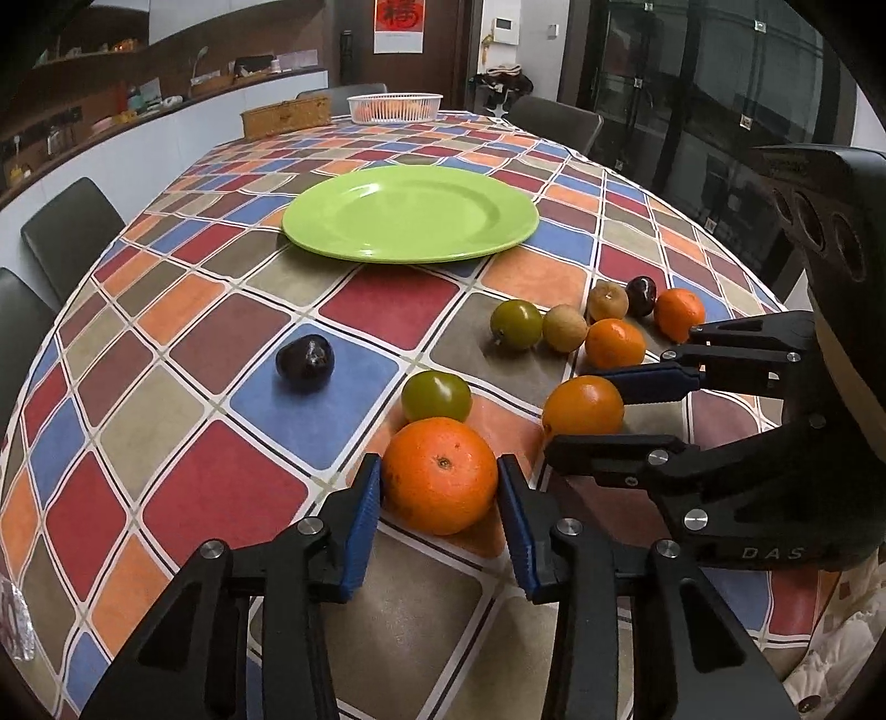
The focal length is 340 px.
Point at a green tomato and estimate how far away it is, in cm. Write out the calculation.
Pixel: (432, 393)
Endpoints: (401, 396), (470, 395)
Span in the image = √((470 - 401)² + (396 - 395)²) = 69 px
Real span ≈ 2.7 cm
Depth = focal length · real span / span in the image = 340 · 2.7 / 69 = 13.3 cm
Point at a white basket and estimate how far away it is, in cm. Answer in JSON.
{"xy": [386, 108], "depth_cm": 66.4}
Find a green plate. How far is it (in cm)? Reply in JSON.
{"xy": [398, 213], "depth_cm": 27.4}
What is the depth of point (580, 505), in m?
0.124
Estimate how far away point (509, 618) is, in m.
0.096
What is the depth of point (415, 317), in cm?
19.2
